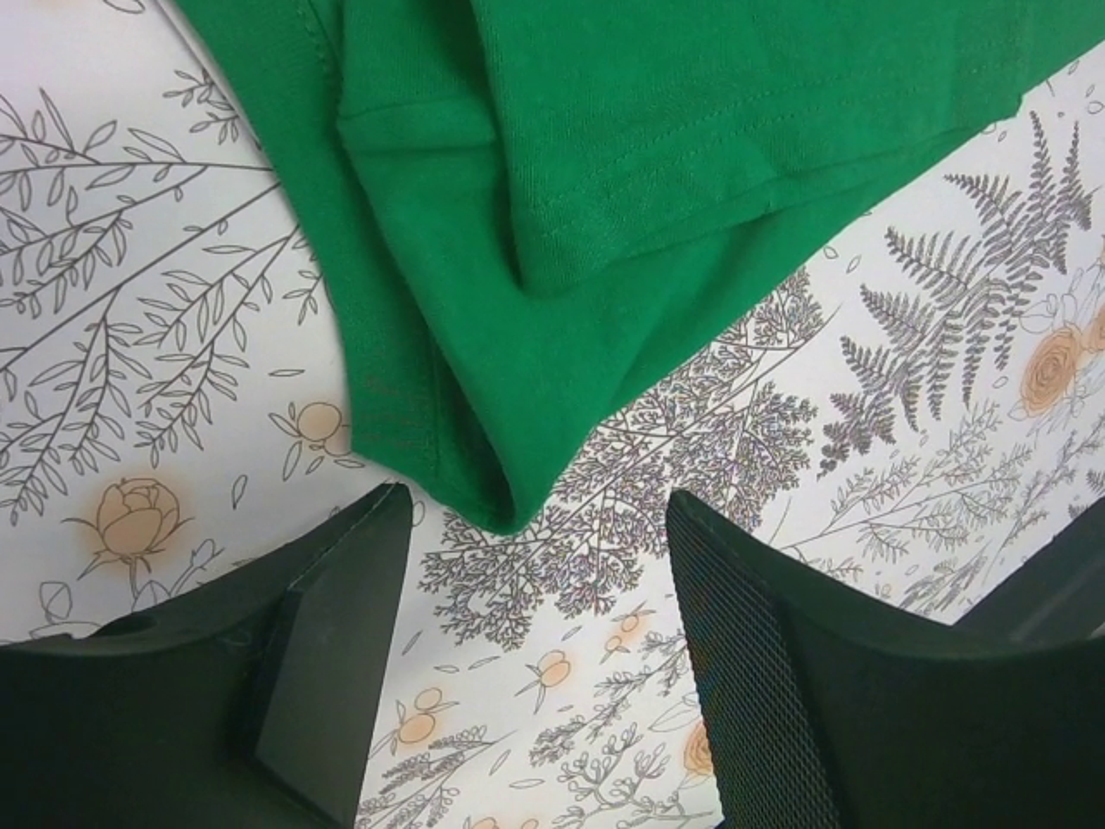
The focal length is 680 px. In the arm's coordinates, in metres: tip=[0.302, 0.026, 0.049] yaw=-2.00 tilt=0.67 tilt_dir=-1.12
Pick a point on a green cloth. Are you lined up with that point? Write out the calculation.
Green cloth: at (546, 194)
Where the gripper would land, going straight down: (502, 472)
Offset right in the picture ≈ 0.009 m
Offset up in the picture ≈ 0.064 m
Picture right, in the arm's axes = (cos(yaw), sin(yaw)) = (cos(-2.00), sin(-2.00)) = (-0.416, -0.909)
Picture up, in the arm's axes = (-sin(yaw), cos(yaw)) = (0.909, -0.416)
Move = offset right * picture right + offset up * picture up = 0.009 * (-0.416, -0.909) + 0.064 * (0.909, -0.416) = (0.054, -0.035) m
New position = tip + move = (0.302, 0.026) + (0.054, -0.035) = (0.356, -0.009) m
Distance to move = sqrt(0.054^2 + (-0.035)^2) = 0.064 m
Lined up (within 0.02 m)? 0.064 >= 0.02, so no
